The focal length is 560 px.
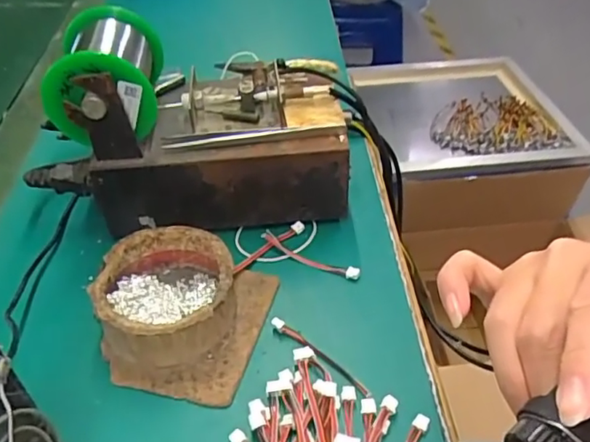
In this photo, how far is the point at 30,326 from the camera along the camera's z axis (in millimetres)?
364

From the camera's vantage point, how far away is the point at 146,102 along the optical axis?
14.43 inches

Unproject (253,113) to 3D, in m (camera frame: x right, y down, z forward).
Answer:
(-0.030, -0.079, 0.409)

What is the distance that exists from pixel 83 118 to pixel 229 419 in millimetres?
206

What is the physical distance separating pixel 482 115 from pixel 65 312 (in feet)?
3.484

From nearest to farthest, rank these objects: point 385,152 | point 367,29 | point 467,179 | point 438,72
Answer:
point 385,152 < point 467,179 < point 438,72 < point 367,29

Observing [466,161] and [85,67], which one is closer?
[85,67]

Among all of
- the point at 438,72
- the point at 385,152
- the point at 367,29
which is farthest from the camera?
the point at 367,29

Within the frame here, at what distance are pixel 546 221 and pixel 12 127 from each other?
1027 millimetres

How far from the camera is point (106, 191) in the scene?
389 mm

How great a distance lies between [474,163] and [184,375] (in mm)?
886

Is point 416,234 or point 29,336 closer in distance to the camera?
point 29,336

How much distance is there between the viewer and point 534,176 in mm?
1088

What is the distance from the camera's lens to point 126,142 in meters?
0.373

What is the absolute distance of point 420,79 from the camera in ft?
4.503

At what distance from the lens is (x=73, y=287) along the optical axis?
0.392 meters

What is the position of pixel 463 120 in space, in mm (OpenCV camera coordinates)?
(361, -215, 1200)

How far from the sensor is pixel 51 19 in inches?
30.75

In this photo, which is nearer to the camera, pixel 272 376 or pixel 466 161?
pixel 272 376

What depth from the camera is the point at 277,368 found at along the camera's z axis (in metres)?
0.340

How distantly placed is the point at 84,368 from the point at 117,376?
0.026m

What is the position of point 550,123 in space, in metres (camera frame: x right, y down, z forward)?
(0.539, -0.206, 1.185)

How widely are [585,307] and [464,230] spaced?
0.978 meters
